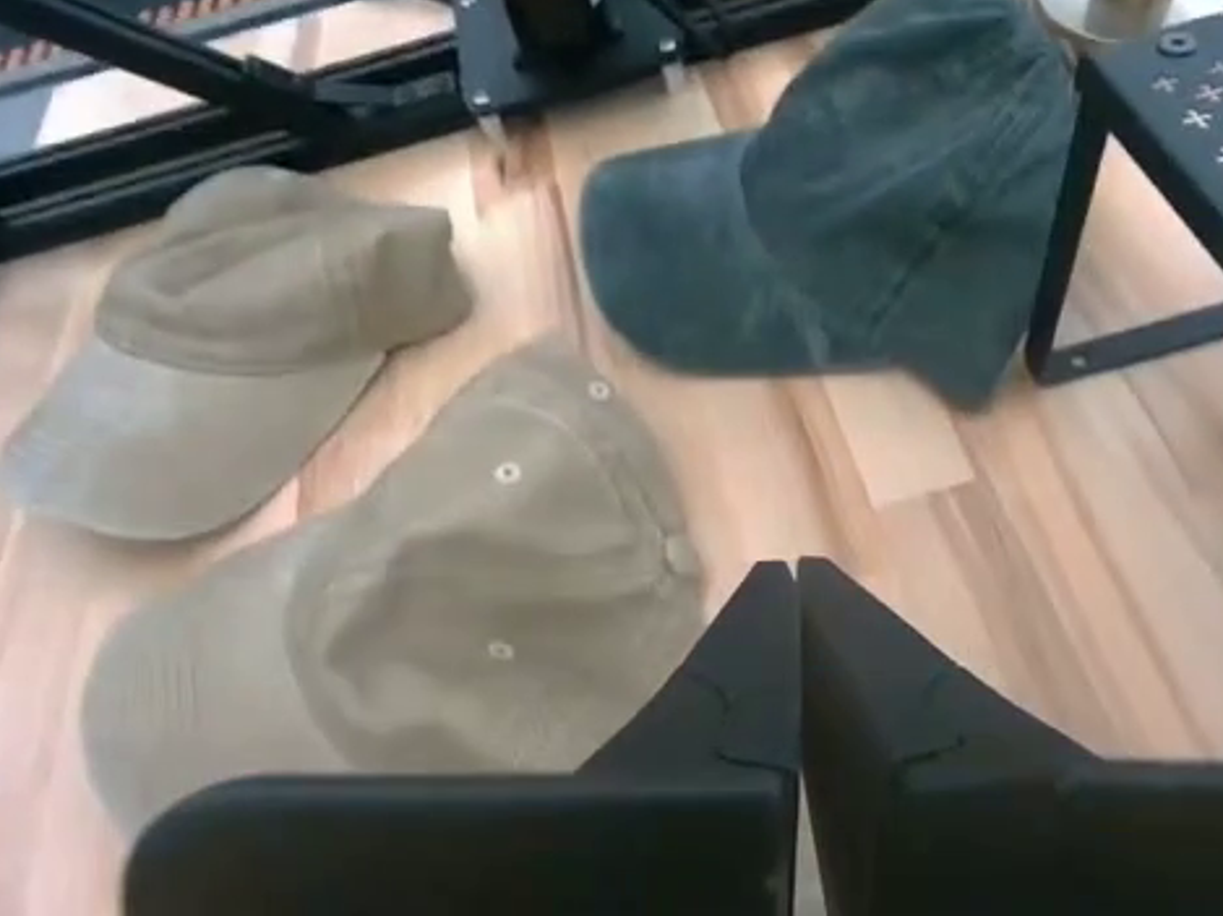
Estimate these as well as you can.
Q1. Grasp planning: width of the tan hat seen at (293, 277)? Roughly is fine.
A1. 11 centimeters.

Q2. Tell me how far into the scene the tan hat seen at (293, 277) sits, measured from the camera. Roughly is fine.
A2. 36 centimeters.

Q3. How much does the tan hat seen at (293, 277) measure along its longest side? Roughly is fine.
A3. 18 centimeters.

